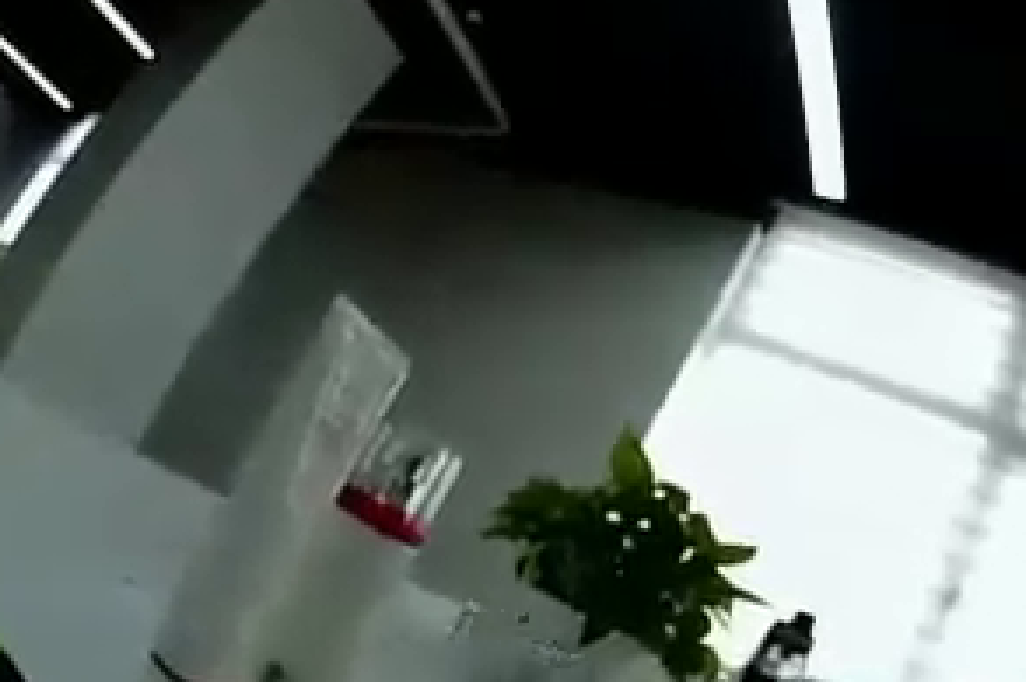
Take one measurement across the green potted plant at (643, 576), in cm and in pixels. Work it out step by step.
True size ≈ 31.1 cm
Edge pixels: (543, 479), (709, 640)
Size in pixels = √((709 - 543)² + (640 - 479)²) = 231 px
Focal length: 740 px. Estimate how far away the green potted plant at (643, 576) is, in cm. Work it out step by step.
Depth = focal length · true size / size in pixels = 740 · 31.1 / 231 = 99.6 cm
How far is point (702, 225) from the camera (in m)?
2.818
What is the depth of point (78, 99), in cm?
343.0
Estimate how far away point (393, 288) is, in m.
2.943
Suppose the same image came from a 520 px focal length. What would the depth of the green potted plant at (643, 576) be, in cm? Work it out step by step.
Depth = focal length · true size / size in pixels = 520 · 31.1 / 231 = 70.0 cm
